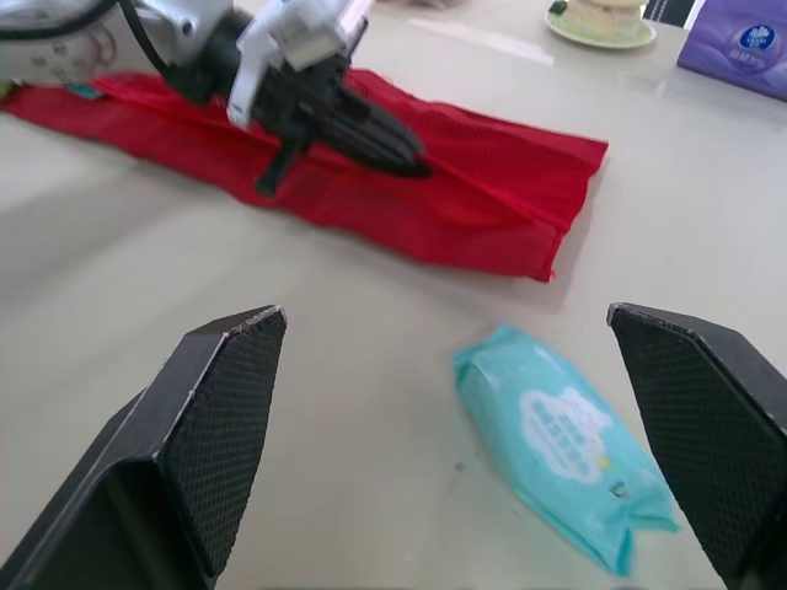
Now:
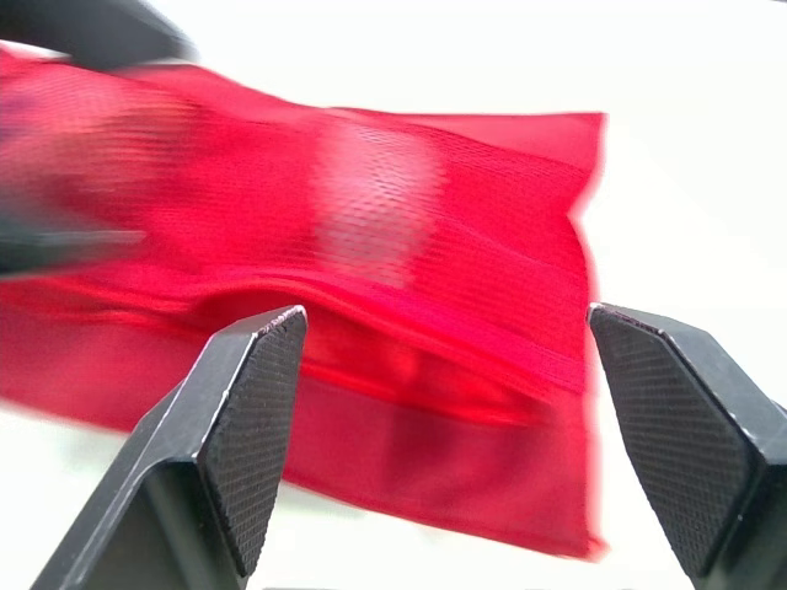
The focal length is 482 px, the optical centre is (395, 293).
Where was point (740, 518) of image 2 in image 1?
on the gripper
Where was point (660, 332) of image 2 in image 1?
on the gripper
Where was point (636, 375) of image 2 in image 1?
on the gripper
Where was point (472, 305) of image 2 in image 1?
hidden
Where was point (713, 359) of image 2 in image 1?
on the gripper
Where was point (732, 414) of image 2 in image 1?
on the gripper
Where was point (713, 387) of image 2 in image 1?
on the gripper
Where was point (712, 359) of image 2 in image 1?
on the gripper
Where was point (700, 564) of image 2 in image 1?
on the gripper
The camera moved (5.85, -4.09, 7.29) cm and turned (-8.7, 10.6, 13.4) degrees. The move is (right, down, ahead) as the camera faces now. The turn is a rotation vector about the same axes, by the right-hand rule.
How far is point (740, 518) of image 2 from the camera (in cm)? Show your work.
In image 1: it moves with the camera, so can't triangulate
Depth by eye: about 6.0 cm
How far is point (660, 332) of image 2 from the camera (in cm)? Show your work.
In image 1: it moves with the camera, so can't triangulate
Depth by eye: about 7.7 cm
